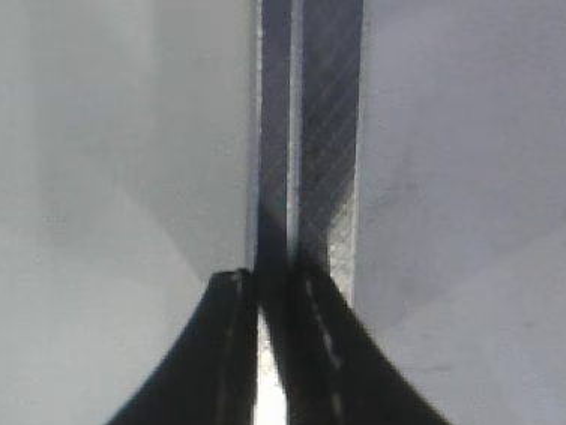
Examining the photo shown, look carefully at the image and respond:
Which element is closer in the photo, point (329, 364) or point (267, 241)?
point (329, 364)

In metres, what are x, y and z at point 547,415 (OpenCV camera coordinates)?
(0.052, 0.039, 0.154)

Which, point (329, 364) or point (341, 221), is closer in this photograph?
point (329, 364)

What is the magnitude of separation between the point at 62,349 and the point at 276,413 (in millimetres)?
42

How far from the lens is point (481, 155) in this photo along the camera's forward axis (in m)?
0.131

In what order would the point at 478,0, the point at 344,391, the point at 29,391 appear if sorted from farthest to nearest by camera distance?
the point at 29,391 → the point at 478,0 → the point at 344,391

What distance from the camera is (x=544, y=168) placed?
13.3 centimetres

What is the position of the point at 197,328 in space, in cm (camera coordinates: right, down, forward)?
(-1.1, 1.5, 9.9)

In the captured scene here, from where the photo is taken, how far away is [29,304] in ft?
0.454

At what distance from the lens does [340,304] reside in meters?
0.106

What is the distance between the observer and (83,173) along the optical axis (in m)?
0.130

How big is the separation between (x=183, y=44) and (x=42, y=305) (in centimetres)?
5.6

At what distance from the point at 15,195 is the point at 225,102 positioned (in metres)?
0.041

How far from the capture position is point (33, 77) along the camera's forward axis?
12.2 centimetres

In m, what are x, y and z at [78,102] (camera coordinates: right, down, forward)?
(-0.035, -0.019, 0.125)

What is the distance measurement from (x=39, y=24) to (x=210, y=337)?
61mm

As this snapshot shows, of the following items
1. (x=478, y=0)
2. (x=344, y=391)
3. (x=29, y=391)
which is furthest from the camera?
(x=29, y=391)

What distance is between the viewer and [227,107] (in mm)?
128

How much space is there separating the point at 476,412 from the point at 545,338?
2.0 centimetres

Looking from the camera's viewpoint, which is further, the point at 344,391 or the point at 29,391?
the point at 29,391

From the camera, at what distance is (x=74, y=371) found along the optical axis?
0.145 m

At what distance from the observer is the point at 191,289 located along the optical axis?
142 mm

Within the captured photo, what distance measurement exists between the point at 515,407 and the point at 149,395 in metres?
0.093
